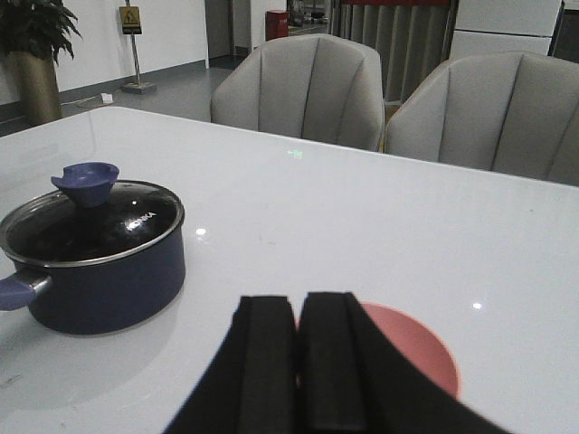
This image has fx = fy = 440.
- depth gap the surface at (x=289, y=63) vs the surface at (x=480, y=325): 78.0cm
- further back: the surface at (x=79, y=378) or the surface at (x=324, y=197): the surface at (x=324, y=197)
- the surface at (x=297, y=212) ↔ the surface at (x=480, y=325) distance: 29.6cm
